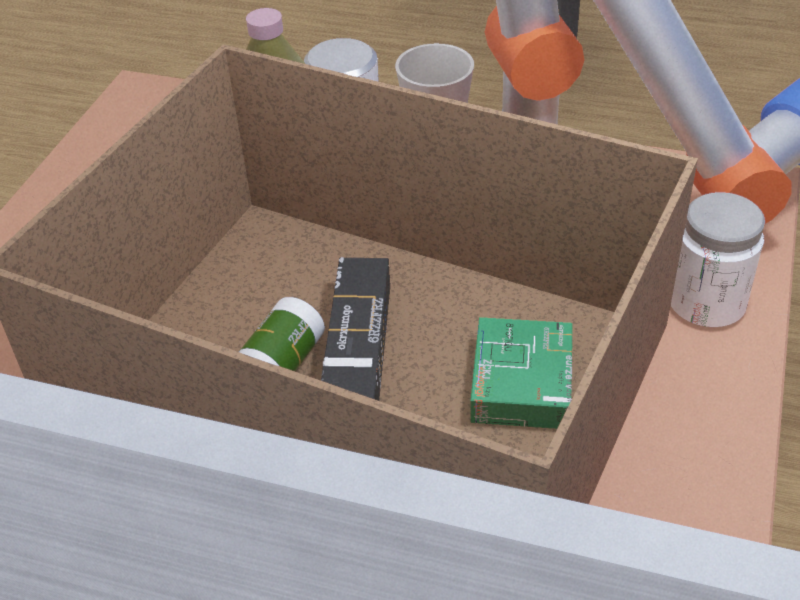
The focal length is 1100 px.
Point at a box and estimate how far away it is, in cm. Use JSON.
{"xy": [522, 373], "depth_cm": 83.1}
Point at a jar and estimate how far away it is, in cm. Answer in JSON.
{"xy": [718, 259], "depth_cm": 84.3}
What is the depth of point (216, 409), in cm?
71.2
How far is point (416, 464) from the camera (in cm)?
64.9
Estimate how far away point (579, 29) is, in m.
2.57
